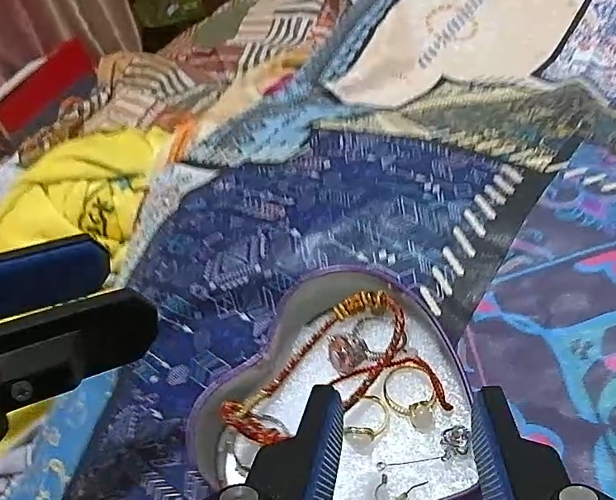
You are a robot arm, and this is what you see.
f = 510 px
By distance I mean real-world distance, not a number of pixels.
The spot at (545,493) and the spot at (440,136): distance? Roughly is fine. 229mm
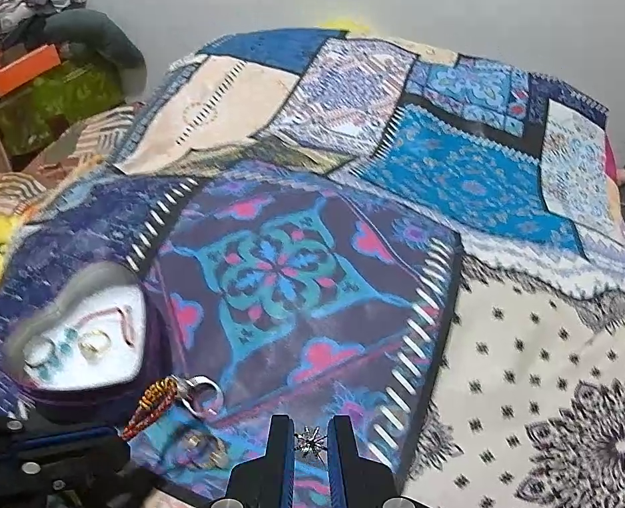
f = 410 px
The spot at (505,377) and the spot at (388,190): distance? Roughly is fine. 237mm
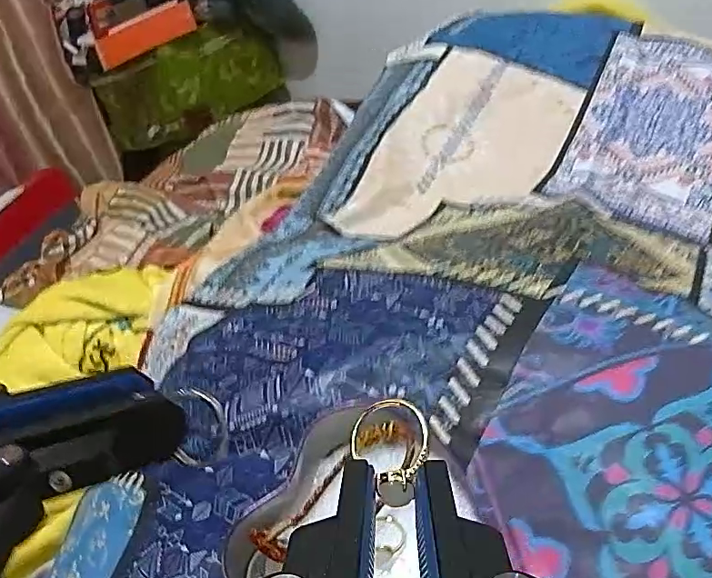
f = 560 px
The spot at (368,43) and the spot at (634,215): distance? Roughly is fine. 1329mm
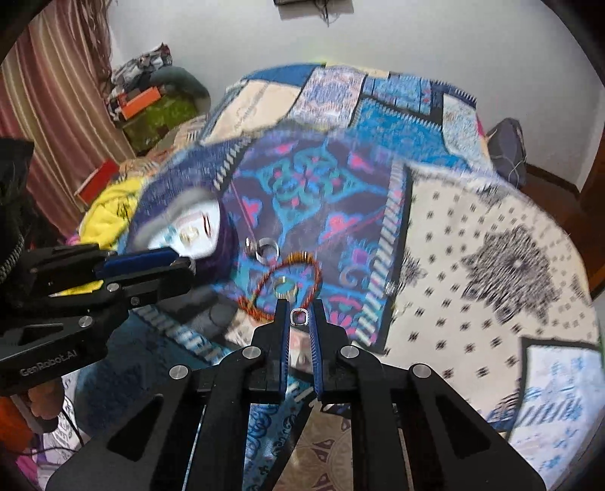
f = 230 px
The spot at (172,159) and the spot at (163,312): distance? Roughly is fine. 357mm
